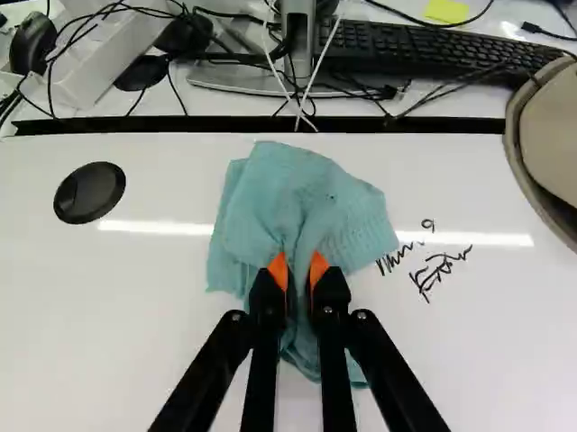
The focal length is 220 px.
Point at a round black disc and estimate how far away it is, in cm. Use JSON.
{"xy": [88, 192], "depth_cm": 26.4}
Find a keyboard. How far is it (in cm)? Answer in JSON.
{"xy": [424, 50], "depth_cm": 30.8}
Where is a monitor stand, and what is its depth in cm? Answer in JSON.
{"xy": [299, 27], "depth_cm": 25.9}
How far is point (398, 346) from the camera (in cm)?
20.5
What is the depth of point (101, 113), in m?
0.310
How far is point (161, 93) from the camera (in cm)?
32.5
